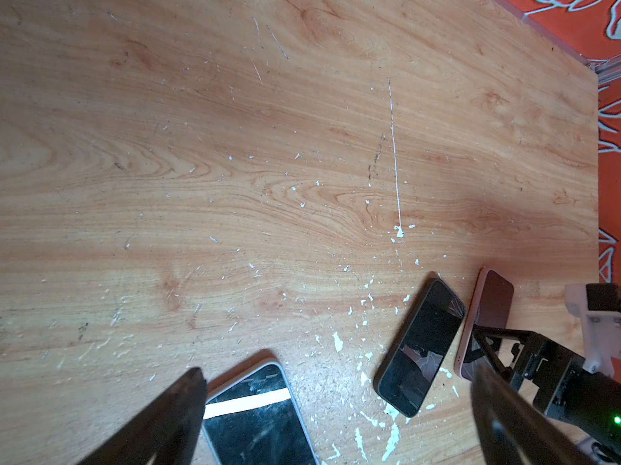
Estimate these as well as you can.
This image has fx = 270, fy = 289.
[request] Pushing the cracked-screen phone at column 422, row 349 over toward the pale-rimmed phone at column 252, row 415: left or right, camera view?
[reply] Left
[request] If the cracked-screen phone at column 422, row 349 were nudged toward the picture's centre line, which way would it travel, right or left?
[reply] Left
